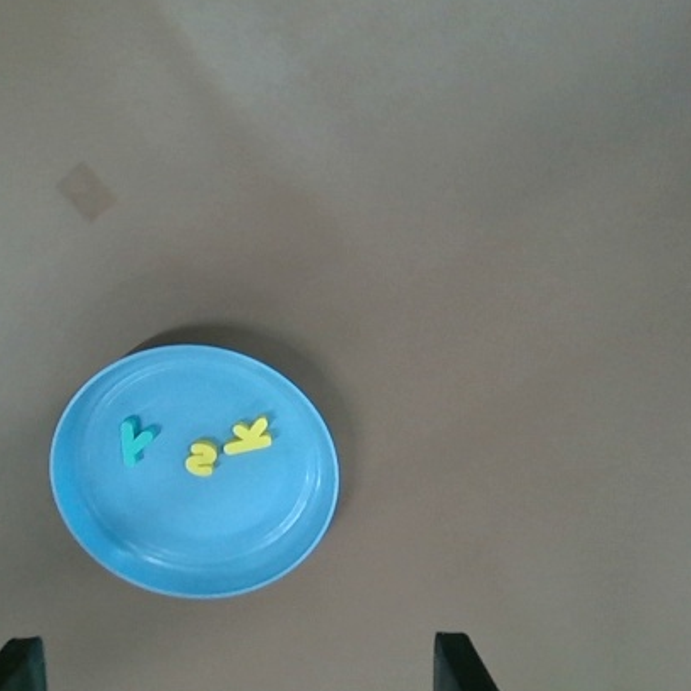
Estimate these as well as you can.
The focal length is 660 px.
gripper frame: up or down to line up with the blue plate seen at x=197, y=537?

down

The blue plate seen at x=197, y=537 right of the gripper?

No.

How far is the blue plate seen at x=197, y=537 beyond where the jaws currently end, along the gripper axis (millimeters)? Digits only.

323

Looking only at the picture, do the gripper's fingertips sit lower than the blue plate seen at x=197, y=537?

Yes.

